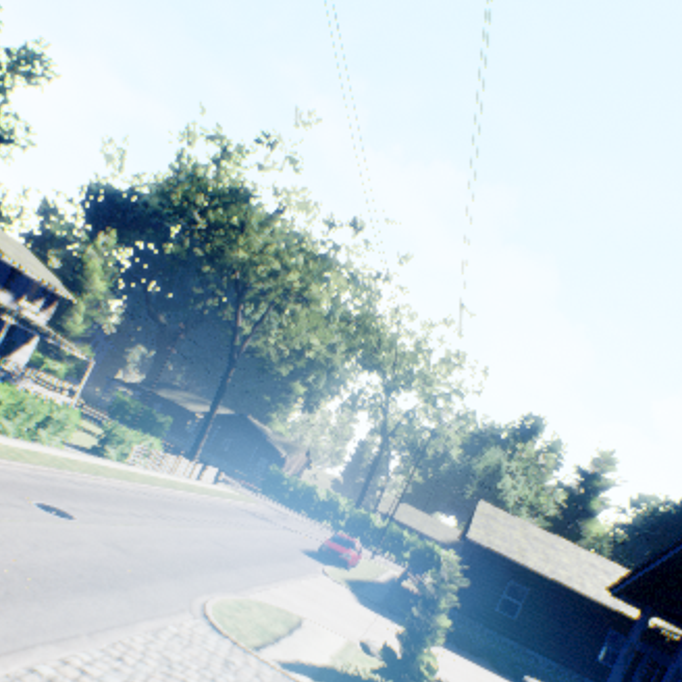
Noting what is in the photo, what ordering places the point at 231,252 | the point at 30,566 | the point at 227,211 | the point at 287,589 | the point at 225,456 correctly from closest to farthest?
1. the point at 30,566
2. the point at 287,589
3. the point at 227,211
4. the point at 231,252
5. the point at 225,456

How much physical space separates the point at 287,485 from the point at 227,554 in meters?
42.2

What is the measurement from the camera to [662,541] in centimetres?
7515

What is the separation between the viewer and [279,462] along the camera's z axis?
77646 mm

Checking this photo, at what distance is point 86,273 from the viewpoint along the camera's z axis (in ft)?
259

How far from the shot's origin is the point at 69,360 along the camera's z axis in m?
77.5

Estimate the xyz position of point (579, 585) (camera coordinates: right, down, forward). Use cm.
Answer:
(1082, 1114, 2827)

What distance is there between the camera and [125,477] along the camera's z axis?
98.8 ft

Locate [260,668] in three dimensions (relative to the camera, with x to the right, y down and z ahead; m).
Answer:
(-1.59, 6.47, 12.17)

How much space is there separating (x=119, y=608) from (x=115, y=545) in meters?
5.09

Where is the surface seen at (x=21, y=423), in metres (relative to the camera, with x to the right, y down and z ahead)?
(-12.61, 3.47, 26.64)

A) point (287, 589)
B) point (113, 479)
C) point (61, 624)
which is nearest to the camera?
point (61, 624)

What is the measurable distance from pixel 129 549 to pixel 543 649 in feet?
67.2

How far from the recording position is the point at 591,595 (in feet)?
90.5

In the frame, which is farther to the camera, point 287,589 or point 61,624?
point 287,589

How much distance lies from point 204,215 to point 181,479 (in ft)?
56.9

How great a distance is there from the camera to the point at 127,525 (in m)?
20.3

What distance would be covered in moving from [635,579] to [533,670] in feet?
66.0

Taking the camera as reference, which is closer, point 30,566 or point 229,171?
point 30,566

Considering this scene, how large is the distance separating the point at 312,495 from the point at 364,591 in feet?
115

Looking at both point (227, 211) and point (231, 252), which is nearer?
point (227, 211)

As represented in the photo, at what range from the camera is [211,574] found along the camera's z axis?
61.0 ft

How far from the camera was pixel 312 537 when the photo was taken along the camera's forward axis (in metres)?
44.8
